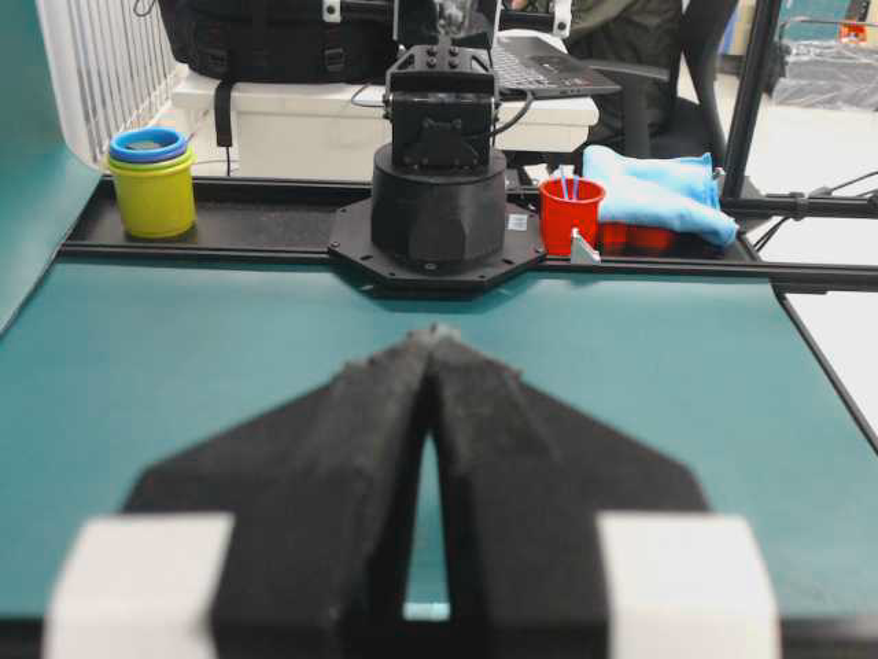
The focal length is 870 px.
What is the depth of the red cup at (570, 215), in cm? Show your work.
Physical size: about 5.3 cm
Opposite edges: (540, 217), (596, 215)
Size in the image = sqrt((596 - 540)^2 + (217 - 215)^2) = 56 px
Distance = focal length * physical size / size in the image = 870 * 5.3 / 56 = 82.3 cm
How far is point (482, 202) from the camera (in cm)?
71.9
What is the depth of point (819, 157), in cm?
317.7
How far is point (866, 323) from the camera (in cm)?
76.5
